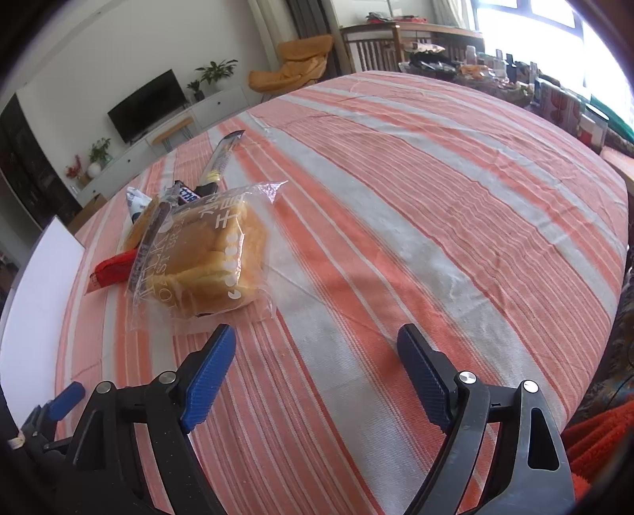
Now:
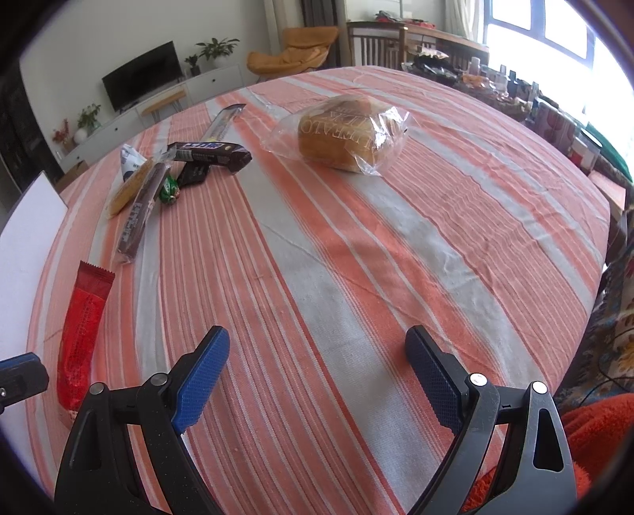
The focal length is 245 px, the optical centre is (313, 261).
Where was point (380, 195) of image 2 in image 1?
[381, 218]
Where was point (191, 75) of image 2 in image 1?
[196, 101]
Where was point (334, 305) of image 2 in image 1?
[333, 345]
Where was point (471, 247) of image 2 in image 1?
[481, 265]
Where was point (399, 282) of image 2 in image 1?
[401, 315]
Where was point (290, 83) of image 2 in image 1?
[288, 101]
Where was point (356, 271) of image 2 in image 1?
[356, 308]
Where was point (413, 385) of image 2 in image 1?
[414, 423]
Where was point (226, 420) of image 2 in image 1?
[235, 455]
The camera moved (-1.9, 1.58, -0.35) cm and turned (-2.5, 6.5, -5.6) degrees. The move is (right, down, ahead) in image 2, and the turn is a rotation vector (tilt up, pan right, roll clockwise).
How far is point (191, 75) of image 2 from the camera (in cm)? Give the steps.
In image 1: (196, 101)
Lens distortion: too large to triangulate
Depth by eye: about 180.5 cm
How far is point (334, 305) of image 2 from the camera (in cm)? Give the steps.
In image 1: (333, 345)
Lens distortion: small
With the camera's turn undone = (333, 345) rotated by (2.5, -6.5, 5.6) degrees = (297, 333)
Parallax in x = 297 - 334 = -37 px
Pixels from centre = 297 - 313 = -16 px
Depth = (focal length * move right - pixels from centre * move ahead) / parallax = (245 * (-1.9) - (-16) * (-0.35)) / (-37) = (-465.5 - 5.6) / (-37) = -471.1 / (-37) = 12.7 cm
